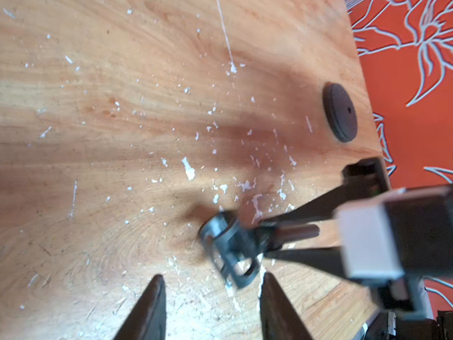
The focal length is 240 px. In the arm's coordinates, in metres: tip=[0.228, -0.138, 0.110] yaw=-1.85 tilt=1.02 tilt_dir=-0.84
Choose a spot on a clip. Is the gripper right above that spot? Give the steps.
Clip: pixel (230, 253)
Where the gripper would land: (122, 266)
Error right in the picture ≈ 0.076 m
Error up in the picture ≈ 0.006 m
Picture right, in the arm's axes = (cos(yaw), sin(yaw)) = (cos(-1.85), sin(-1.85)) = (-0.276, -0.961)
Picture up, in the arm's axes = (-sin(yaw), cos(yaw)) = (0.961, -0.276)
Move = error right × picture right + error up × picture up = 0.076 × (-0.276, -0.961) + 0.006 × (0.961, -0.276) = (-0.015, -0.075) m
New position = tip + move = (0.228, -0.138) + (-0.015, -0.075) = (0.213, -0.213) m
Length of the move = √((-0.015)² + (-0.075)²) = 0.076 m
Lined up (within 0.02 m)? 0.076 ≥ 0.02, so no
